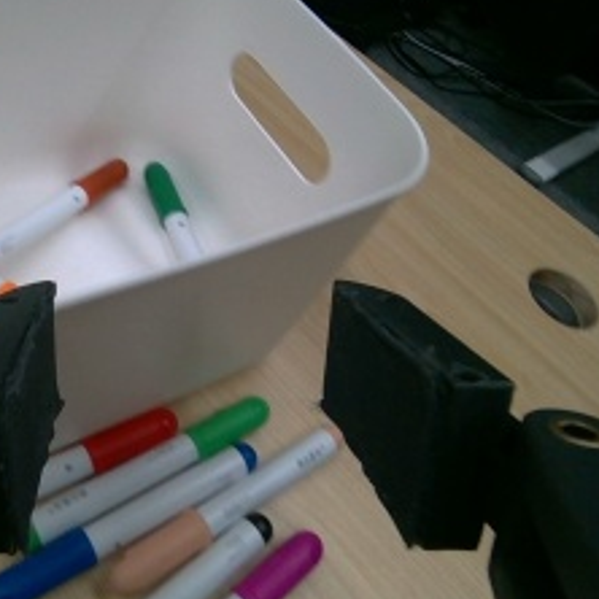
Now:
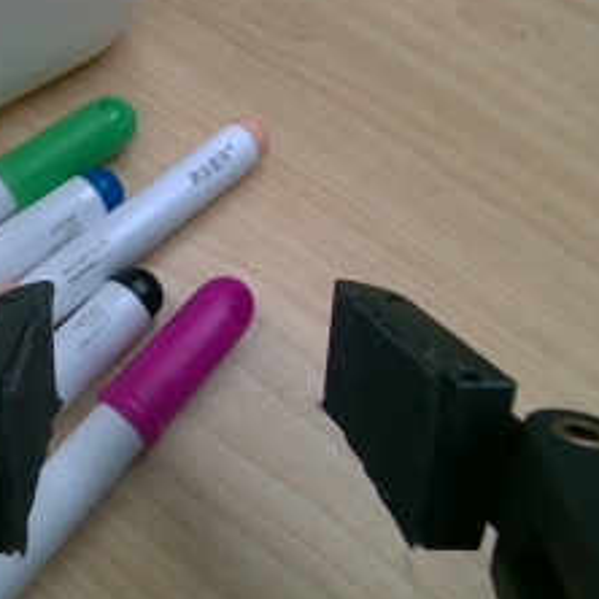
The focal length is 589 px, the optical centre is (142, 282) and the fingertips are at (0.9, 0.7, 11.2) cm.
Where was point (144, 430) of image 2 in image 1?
out of view
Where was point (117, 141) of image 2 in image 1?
[257, 425]
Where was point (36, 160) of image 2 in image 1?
[212, 432]
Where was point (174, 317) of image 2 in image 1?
[278, 549]
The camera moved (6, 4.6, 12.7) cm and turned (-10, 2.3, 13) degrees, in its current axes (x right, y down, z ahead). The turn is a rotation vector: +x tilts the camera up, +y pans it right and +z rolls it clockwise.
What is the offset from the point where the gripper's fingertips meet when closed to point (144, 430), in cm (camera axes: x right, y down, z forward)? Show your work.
In image 1: out of view, so can't triangulate
Depth by eye ≈ 13.1 cm
Right of the camera = (x − centre x) × depth ÷ focal length = (144 − 142) × 13.1 ÷ 589 = 0.0 cm
Down from the camera = (y − centre y) × depth ÷ focal length = (430 − 282) × 13.1 ÷ 589 = 3.3 cm
From the fingertips = (right, down, depth) − fingertips = (0.0, 3.3, 13.1) − (0.9, 0.7, 11.2) = (-0.9, 2.6, 1.9) cm
If I closed now, would that point be between the fingertips? no
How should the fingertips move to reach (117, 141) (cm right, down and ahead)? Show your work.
In image 1: (257, 425)
Lens distortion: small
Corrected for the turn = (257, 425) rotated by (10, -2.3, -13) degrees = (247, 294)
Shift in y = 294 − 141 = 153 px
Pixels from centre = 294 − 282 = 12 px
Depth = (focal length × move down − pixels from centre × move ahead) ÷ shift = (589 × 4.6 − 12 × 12.7) ÷ 153 = (2709.4 − 152.4) ÷ 153 = 2557 ÷ 153 = 16.7 cm
Right of the camera = (x − centre x) × depth ÷ focal length = (117 − 142) × 16.7 ÷ 589 = -0.7 cm
Down from the camera = (y − centre y) × depth ÷ focal length = (141 − 282) × 16.7 ÷ 589 = -4.0 cm
From the fingertips = (right, down, depth) − fingertips = (-0.7, -4.0, 16.7) − (0.9, 0.7, 11.2) = (-1.6, -4.7, 5.5) cm
If I closed now, would that point be between the fingertips? no
